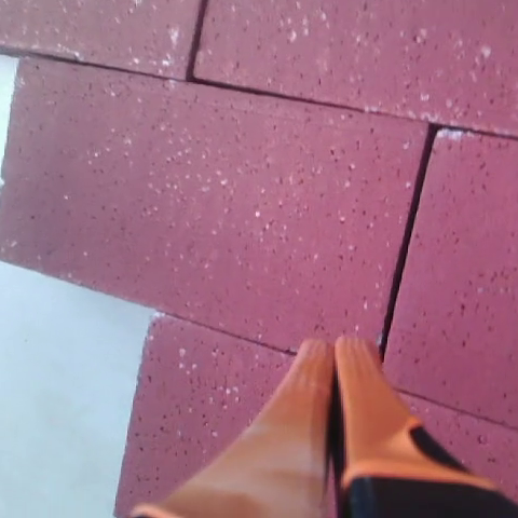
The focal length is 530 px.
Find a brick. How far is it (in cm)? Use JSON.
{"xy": [244, 215], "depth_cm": 26.0}
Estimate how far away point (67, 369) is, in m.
0.361
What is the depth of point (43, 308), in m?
0.365
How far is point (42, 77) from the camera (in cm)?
29.8
